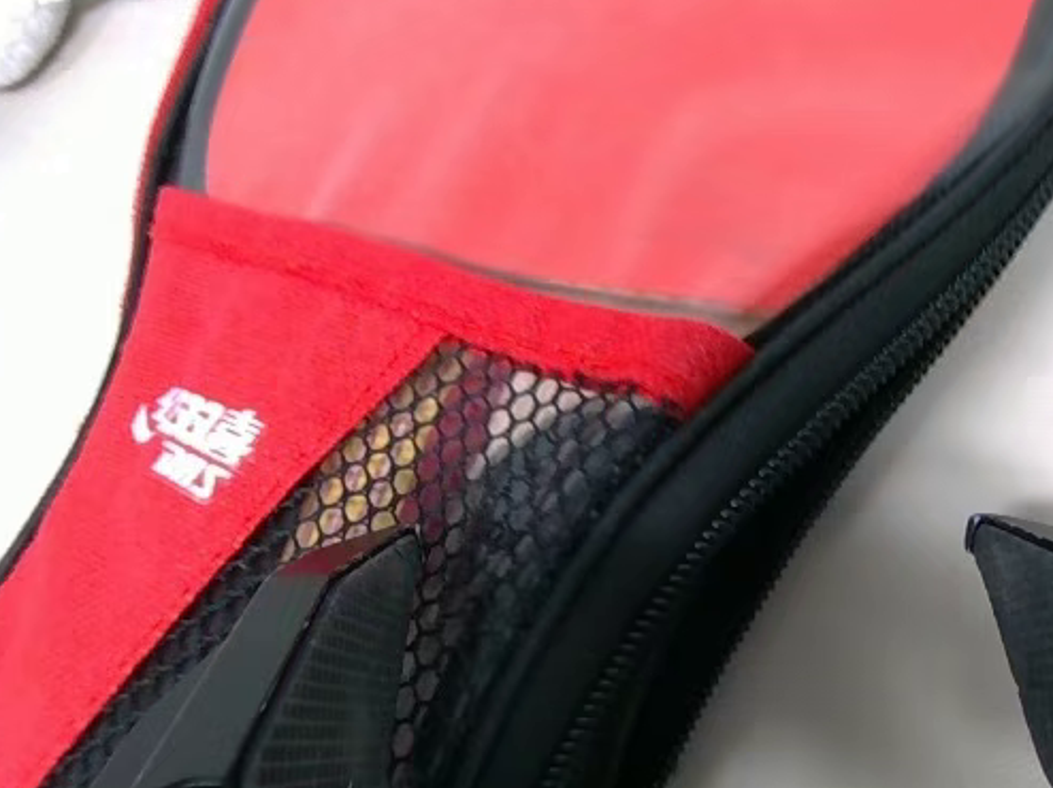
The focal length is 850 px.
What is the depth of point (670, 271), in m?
0.118
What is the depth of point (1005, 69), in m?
0.113
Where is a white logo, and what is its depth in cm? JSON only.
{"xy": [207, 437], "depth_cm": 13.6}
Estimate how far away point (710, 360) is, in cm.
10.3
